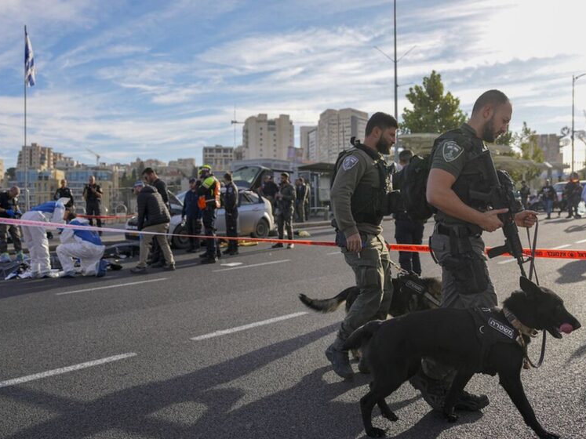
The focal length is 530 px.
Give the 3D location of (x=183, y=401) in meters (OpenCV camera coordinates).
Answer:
(-0.75, 1.25, 3.62)

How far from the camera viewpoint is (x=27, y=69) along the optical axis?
19933 mm

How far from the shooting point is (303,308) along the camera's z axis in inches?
252

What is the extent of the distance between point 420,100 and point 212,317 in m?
33.9

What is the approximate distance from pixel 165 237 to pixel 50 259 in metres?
2.38

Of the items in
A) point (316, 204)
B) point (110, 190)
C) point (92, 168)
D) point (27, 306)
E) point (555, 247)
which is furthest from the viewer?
point (92, 168)

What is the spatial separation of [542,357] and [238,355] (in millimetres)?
2534

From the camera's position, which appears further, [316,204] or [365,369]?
[316,204]

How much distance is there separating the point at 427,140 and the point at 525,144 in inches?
1277

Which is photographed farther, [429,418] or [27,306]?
[27,306]

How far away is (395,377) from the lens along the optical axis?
113 inches

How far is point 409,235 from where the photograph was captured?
683 centimetres

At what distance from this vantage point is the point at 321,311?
4368mm

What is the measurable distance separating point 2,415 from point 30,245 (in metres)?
6.63

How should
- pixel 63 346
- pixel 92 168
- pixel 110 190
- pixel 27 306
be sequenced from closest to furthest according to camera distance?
pixel 63 346, pixel 27 306, pixel 110 190, pixel 92 168

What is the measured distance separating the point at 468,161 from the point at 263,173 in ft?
58.0

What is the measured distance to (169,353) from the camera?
4.73 m

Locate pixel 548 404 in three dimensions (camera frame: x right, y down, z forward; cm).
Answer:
(167, 120, 346)

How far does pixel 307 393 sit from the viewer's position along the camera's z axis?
3.73m

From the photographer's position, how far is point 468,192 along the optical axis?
318cm

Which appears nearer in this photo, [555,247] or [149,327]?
[149,327]

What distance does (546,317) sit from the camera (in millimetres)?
2868

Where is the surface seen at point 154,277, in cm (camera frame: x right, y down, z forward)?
(-241, 101, 921)
